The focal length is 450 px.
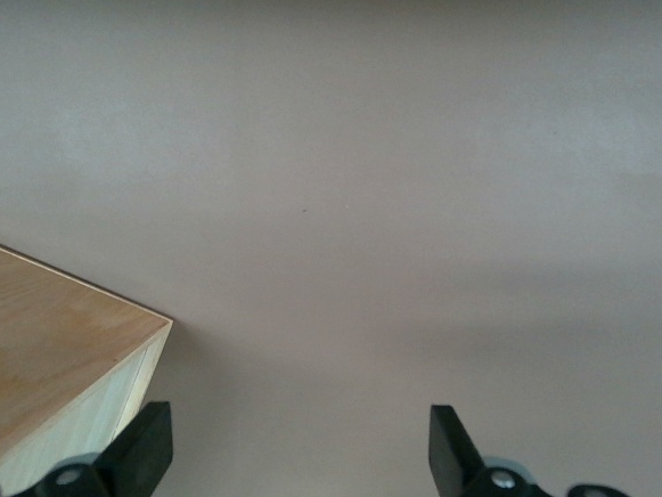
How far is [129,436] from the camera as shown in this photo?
11.6cm

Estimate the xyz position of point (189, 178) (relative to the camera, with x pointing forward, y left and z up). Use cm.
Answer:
(56.7, 17.6, 8.8)

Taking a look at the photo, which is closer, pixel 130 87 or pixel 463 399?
pixel 130 87

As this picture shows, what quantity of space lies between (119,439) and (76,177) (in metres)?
0.546

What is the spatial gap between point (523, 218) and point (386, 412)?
314mm

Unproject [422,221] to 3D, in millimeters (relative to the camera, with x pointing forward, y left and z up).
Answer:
(566, -114, 34)

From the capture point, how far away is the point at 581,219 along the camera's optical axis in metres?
0.559

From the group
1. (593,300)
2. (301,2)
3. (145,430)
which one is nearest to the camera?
(145,430)

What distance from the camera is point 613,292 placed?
1.888 ft

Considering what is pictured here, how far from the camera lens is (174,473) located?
686 millimetres

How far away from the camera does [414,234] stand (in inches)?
22.41

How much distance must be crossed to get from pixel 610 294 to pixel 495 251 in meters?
0.159

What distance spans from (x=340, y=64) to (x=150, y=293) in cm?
37.6

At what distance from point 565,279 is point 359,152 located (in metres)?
0.308

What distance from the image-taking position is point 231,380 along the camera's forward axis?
62.0 centimetres

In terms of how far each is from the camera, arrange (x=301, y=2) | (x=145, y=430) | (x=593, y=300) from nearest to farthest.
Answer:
(x=145, y=430), (x=301, y=2), (x=593, y=300)

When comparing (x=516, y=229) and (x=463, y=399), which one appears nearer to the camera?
(x=516, y=229)

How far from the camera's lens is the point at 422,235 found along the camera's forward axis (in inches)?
22.41

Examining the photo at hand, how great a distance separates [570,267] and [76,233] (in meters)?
0.628

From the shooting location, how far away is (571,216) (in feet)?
1.831

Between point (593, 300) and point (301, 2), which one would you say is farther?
point (593, 300)

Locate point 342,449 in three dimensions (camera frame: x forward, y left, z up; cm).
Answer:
(63.4, -1.6, -28.1)

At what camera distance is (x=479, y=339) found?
59.3 centimetres
